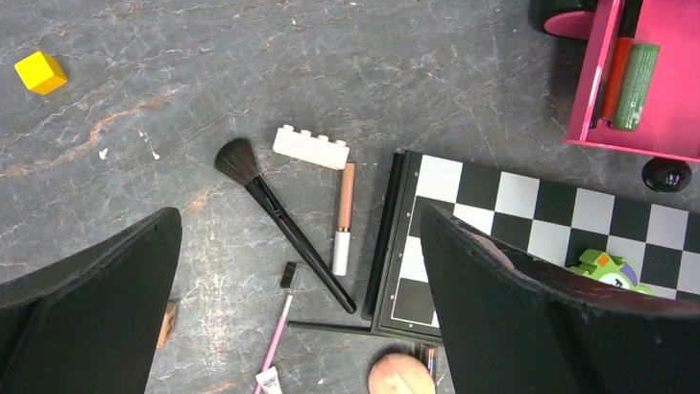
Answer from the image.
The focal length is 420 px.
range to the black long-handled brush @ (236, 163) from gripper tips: 9 in
